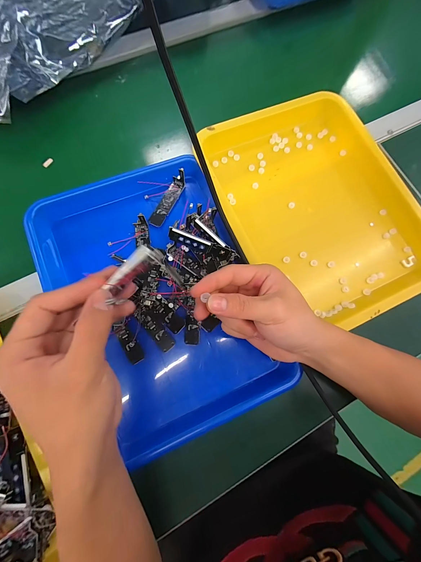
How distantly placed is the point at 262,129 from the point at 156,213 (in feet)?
0.715

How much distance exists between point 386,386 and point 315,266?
6.23 inches

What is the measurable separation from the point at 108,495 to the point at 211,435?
6.38 inches

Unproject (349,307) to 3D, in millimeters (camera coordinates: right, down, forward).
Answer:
(182, 34, 311)

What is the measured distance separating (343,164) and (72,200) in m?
0.399

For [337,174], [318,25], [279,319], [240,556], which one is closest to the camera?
[279,319]

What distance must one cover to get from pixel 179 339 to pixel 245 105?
24.83 inches

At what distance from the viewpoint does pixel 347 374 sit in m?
0.241

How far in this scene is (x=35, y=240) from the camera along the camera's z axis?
287 millimetres

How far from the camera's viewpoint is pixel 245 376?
0.956ft

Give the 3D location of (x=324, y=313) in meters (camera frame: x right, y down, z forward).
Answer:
(0.150, 0.042, 0.311)

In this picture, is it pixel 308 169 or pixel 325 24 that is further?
pixel 325 24

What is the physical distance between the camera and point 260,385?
11.36 inches

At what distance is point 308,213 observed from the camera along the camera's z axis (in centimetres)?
35.4

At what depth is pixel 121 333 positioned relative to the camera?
28.8 cm

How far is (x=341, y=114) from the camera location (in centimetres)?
36.7

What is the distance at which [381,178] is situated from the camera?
1.138ft

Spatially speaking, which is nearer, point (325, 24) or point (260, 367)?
point (260, 367)

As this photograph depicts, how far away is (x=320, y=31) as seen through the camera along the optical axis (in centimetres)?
55.8

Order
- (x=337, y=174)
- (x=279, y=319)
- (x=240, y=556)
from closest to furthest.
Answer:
1. (x=279, y=319)
2. (x=240, y=556)
3. (x=337, y=174)

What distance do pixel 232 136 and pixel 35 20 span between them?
1.314 ft

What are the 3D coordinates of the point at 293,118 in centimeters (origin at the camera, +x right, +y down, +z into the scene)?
(13.3, -25.9, 37.8)

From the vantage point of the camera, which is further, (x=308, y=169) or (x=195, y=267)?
(x=308, y=169)
